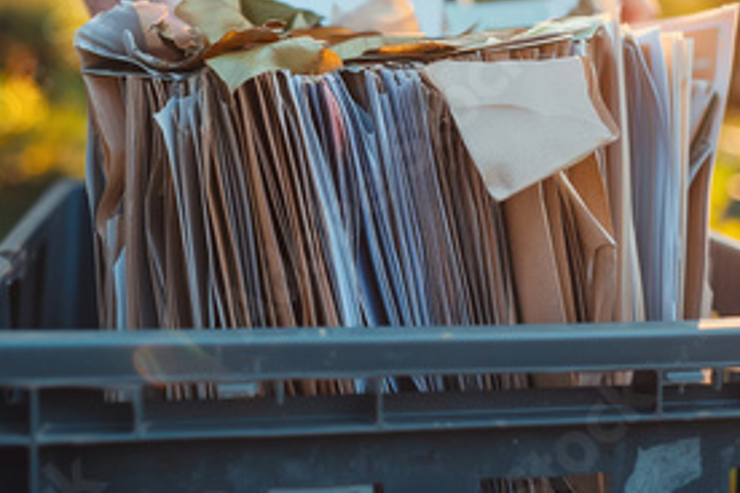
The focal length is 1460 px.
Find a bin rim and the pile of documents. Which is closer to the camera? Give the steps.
Bin rim: pixel (398, 344), depth ~ 58.1 cm
Pile of documents: pixel (398, 170), depth ~ 64.2 cm
Comparison: 58.1 < 64.2
Answer: bin rim
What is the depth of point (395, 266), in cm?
64.9
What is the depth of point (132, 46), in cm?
63.1
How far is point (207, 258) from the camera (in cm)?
63.5
